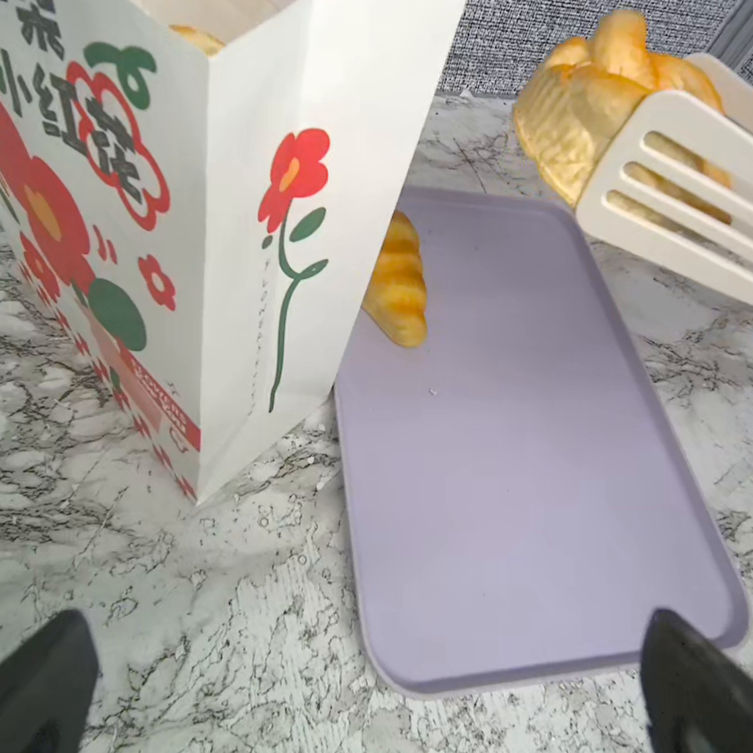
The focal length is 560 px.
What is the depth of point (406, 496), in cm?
36.4
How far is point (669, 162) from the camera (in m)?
0.188
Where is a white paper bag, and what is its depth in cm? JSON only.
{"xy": [196, 179], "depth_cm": 15.4}
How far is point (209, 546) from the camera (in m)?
0.320
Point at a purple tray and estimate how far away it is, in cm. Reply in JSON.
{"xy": [530, 520], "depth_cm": 37.6}
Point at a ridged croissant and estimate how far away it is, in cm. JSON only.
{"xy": [396, 291], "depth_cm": 41.9}
